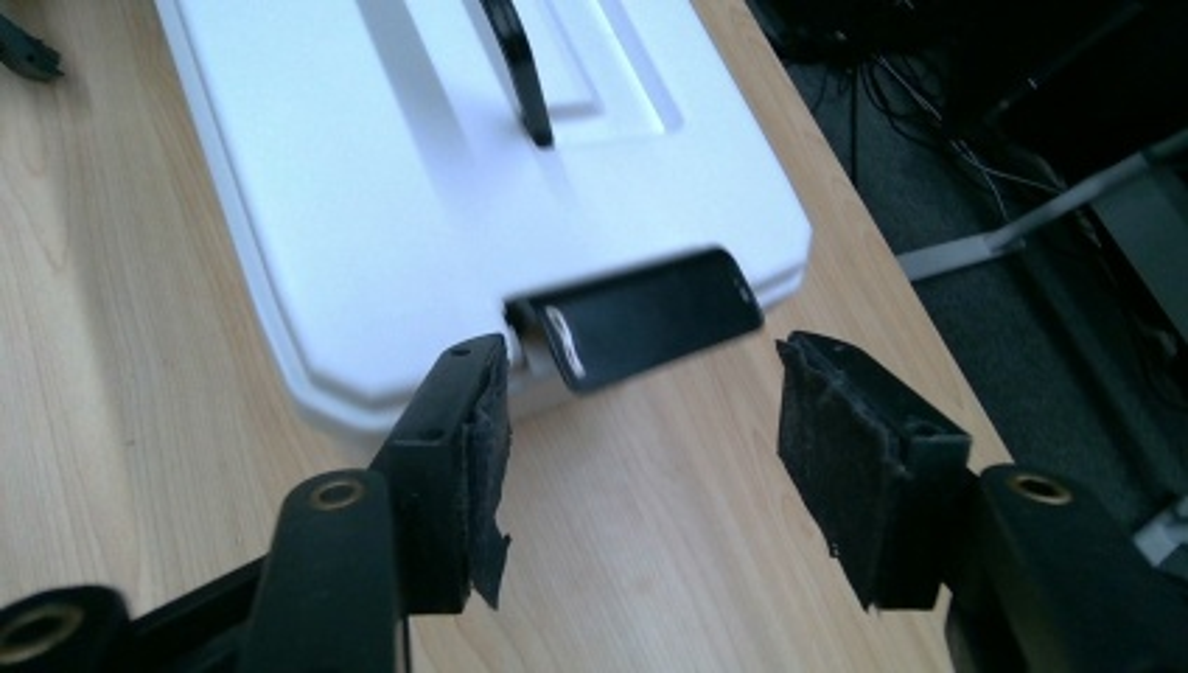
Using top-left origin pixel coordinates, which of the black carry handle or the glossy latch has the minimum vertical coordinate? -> The black carry handle.
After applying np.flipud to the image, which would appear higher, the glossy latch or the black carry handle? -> The glossy latch.
